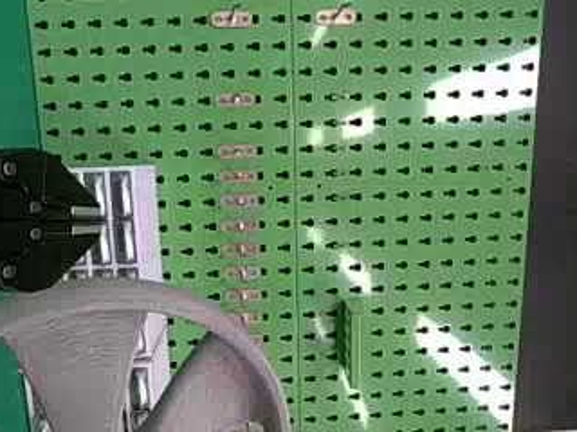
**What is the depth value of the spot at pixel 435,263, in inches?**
about 34 in

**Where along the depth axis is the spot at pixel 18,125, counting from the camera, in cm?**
about 65 cm

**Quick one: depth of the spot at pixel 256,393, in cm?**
about 30 cm

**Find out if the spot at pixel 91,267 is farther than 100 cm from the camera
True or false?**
false

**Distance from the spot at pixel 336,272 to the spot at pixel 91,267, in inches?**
about 19 in

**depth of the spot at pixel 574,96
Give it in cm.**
about 90 cm

